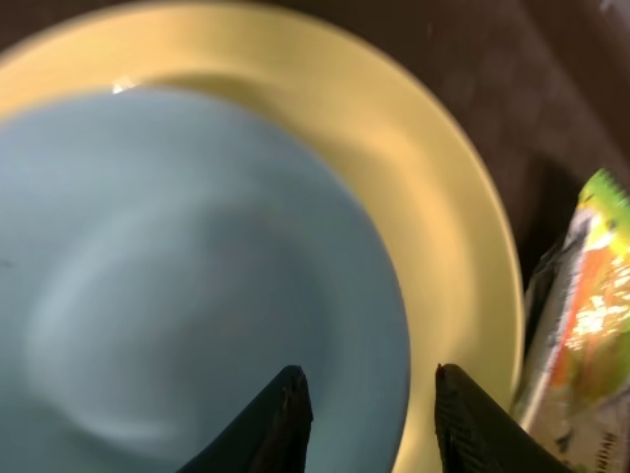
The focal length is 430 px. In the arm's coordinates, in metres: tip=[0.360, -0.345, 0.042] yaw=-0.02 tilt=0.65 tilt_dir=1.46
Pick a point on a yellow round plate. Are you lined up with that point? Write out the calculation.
Yellow round plate: at (248, 53)
Going straight down, the gripper lands at: (355, 371)
Offset right in the picture ≈ -0.036 m
Offset up in the picture ≈ 0.098 m
Picture right, in the arm's axes = (cos(yaw), sin(yaw)) = (cos(-0.02), sin(-0.02)) = (1.000, -0.020)
Picture up, in the arm's axes = (-sin(yaw), cos(yaw)) = (0.020, 1.000)
Move = offset right · picture right + offset up · picture up = -0.036 · (1.000, -0.020) + 0.098 · (0.020, 1.000) = (-0.034, 0.099) m
New position = tip + move = (0.360, -0.345) + (-0.034, 0.099) = (0.326, -0.246) m
Length of the move = √((-0.034)² + 0.099²) = 0.105 m
Lined up (within 0.02 m)? 0.105 ≥ 0.02, so no
